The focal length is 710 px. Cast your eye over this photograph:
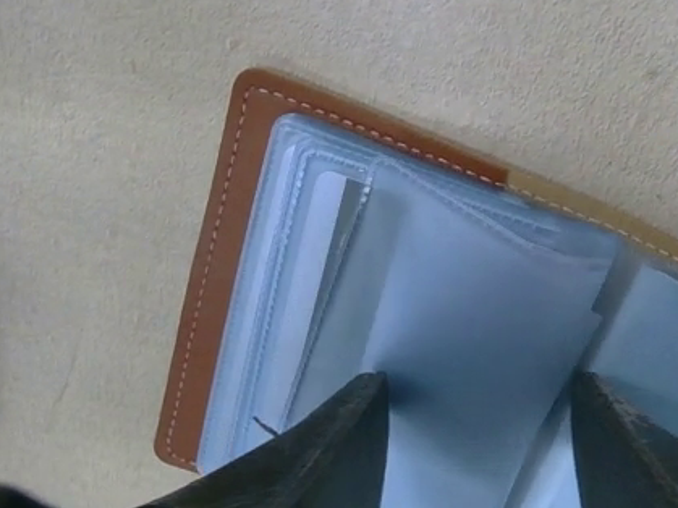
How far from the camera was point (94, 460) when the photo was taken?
209mm

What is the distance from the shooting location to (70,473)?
0.704 feet

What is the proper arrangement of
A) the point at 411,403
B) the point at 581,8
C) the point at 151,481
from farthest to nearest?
1. the point at 151,481
2. the point at 411,403
3. the point at 581,8

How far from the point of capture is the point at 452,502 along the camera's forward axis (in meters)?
0.16

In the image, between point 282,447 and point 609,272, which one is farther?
point 609,272

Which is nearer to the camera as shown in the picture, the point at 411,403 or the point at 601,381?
the point at 601,381

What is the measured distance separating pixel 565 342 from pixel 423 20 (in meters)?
0.07

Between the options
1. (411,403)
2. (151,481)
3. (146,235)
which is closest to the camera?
(411,403)

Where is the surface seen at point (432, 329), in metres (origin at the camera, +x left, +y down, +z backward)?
(-0.019, 0.015, -0.144)

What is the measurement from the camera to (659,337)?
0.13 m

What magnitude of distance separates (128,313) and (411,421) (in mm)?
77

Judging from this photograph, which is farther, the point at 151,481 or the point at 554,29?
the point at 151,481

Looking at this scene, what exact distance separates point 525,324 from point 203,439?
0.09 m

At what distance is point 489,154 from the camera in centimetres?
14.0

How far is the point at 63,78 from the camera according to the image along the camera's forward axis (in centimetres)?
17.0

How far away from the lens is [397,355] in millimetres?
149

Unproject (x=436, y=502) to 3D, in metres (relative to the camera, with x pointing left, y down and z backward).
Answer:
(-0.022, 0.057, -0.159)

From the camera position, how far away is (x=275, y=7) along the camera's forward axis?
5.77 inches

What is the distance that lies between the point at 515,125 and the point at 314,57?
4.3cm

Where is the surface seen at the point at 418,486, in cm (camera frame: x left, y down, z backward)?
(-1.8, 5.3, -15.9)

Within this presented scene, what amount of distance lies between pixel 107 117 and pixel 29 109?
19 millimetres

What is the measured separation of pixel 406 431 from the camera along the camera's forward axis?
0.15m

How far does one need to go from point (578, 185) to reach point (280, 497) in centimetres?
8.7
